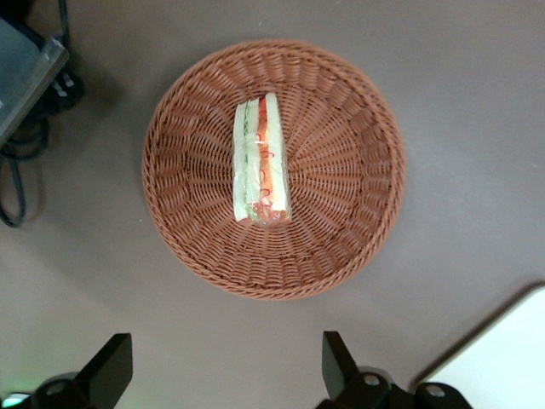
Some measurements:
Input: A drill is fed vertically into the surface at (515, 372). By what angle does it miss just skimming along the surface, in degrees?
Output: 85
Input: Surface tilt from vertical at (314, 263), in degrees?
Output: 28
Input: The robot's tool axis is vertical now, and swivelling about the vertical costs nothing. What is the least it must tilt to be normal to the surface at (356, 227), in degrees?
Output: 62
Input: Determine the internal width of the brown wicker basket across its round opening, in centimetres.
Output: 27
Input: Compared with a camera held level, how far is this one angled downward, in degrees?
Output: 75
